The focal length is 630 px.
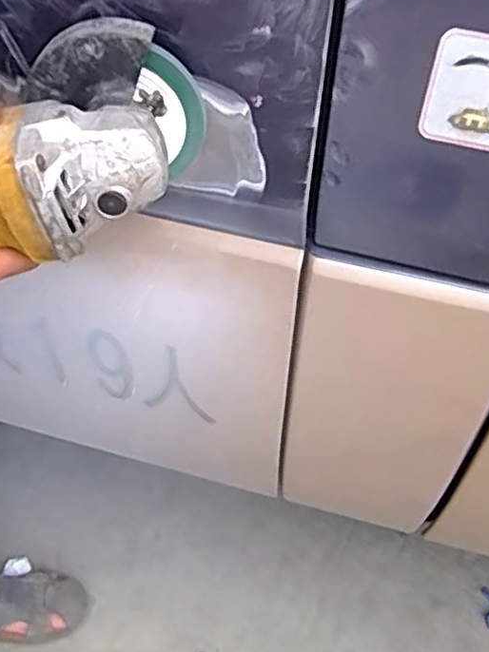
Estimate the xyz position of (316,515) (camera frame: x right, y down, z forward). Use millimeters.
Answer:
(123, 325, 1065)

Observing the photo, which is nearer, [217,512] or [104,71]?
[104,71]

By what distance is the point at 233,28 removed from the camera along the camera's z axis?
365 millimetres

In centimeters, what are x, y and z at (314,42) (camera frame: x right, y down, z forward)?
(3.9, -15.6, 35.5)

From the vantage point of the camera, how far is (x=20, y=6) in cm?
39.4

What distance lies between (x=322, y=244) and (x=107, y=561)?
0.763 meters

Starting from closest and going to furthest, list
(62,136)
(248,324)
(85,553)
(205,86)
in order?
(62,136)
(205,86)
(248,324)
(85,553)

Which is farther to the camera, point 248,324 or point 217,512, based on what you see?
point 217,512

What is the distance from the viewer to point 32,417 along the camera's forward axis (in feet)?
2.508

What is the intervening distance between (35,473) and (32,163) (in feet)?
2.987

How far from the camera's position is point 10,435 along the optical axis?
3.789ft

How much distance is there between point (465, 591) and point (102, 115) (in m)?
0.941

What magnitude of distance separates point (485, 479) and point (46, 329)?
62.4 centimetres

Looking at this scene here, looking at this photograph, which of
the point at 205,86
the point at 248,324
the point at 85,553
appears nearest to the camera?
the point at 205,86

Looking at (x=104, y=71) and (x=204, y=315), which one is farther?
(x=204, y=315)

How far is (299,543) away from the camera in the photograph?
40.53 inches

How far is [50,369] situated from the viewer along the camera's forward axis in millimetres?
654

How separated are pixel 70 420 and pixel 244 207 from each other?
1.296ft

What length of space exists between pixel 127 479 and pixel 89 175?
85.4cm

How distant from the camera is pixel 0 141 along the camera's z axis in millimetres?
330

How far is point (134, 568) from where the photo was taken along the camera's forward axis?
100.4 cm

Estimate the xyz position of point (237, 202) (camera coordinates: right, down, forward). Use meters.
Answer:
(-0.005, -0.085, 0.441)

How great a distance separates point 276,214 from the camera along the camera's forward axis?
1.439 ft
